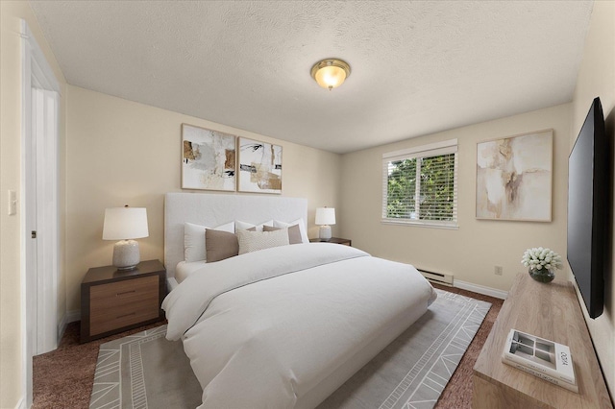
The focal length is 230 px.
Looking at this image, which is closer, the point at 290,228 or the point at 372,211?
the point at 290,228

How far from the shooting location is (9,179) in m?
1.18

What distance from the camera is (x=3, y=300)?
110 cm

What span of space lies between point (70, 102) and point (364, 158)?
416 cm

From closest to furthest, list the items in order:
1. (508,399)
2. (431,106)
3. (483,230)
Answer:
(508,399), (431,106), (483,230)

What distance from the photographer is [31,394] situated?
53.1 inches

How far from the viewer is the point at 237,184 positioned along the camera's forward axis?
342 centimetres

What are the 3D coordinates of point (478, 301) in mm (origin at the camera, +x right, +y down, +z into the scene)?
(2084, 1192, 2820)

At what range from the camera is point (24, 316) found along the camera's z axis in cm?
128

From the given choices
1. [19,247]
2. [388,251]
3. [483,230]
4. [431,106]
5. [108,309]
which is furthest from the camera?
[388,251]

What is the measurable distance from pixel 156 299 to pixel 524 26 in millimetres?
3659

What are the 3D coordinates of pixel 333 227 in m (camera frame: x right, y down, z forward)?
(0.57, 0.49, 5.01)

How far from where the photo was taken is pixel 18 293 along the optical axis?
1.25 metres

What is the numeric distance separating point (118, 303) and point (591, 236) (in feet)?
10.5

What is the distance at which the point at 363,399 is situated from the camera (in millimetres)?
1432

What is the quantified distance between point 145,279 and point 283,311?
1690 millimetres

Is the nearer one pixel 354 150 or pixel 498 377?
pixel 498 377

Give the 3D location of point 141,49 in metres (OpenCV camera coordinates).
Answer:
(-1.26, -1.18, 1.75)

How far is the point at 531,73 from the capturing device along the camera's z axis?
1.98 meters

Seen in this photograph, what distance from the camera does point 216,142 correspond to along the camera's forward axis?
3.21 metres

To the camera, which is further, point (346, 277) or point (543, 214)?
point (543, 214)

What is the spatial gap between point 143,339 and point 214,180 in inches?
75.9

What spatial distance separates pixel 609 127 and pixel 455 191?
258 centimetres
